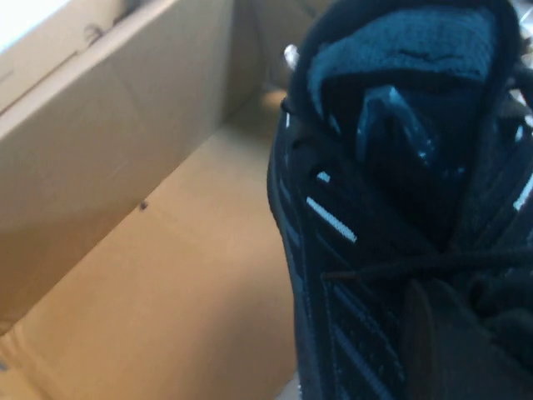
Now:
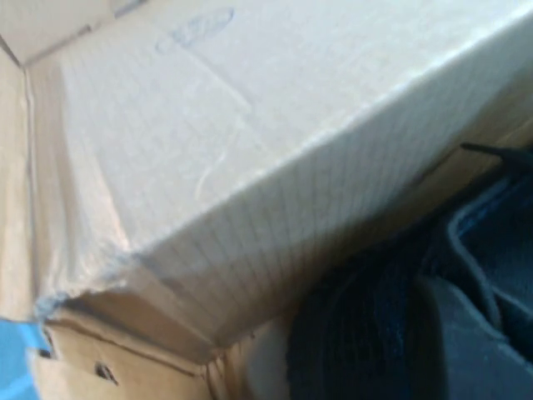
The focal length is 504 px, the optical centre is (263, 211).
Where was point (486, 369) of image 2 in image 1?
on the gripper
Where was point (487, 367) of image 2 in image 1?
on the gripper
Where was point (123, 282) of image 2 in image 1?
out of view
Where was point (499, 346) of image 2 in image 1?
on the gripper
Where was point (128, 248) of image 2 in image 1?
out of view
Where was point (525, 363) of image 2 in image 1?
on the gripper
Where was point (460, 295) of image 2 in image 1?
on the gripper
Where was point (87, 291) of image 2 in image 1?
out of view
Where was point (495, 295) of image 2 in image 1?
on the gripper
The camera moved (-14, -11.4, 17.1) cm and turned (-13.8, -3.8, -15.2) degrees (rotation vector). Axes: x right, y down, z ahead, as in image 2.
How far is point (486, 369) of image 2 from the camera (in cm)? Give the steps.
Same point in image 1: it moves with the camera, so can't triangulate
Estimated depth ≈ 7.0 cm
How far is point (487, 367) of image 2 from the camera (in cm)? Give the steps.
Same point in image 1: it moves with the camera, so can't triangulate
Estimated depth ≈ 7.1 cm
